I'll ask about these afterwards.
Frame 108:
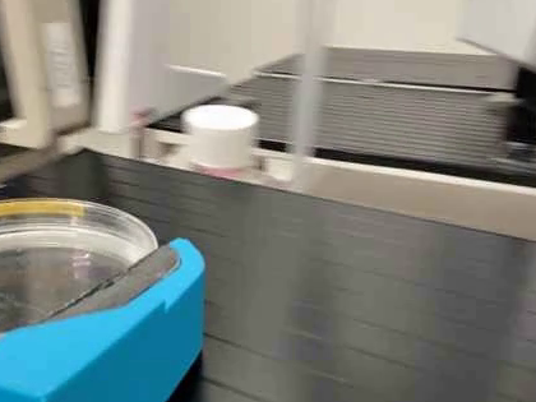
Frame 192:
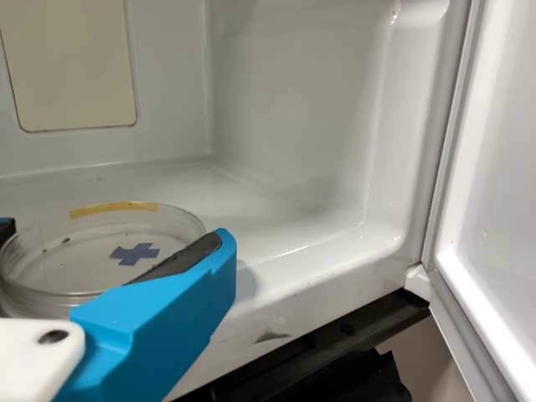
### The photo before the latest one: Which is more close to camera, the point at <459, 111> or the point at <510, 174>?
point at <510, 174>

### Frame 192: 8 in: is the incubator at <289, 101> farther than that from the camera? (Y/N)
Y

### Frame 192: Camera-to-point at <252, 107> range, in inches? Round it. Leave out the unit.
13

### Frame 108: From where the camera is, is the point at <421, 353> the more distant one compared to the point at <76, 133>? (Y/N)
N

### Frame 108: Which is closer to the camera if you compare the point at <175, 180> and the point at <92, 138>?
point at <175, 180>

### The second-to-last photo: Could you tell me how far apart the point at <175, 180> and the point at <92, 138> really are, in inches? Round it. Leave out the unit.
5

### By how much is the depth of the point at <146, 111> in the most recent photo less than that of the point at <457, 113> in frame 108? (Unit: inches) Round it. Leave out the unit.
5

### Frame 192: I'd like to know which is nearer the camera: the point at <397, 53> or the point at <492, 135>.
point at <492, 135>

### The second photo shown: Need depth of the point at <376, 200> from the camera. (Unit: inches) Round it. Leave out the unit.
9

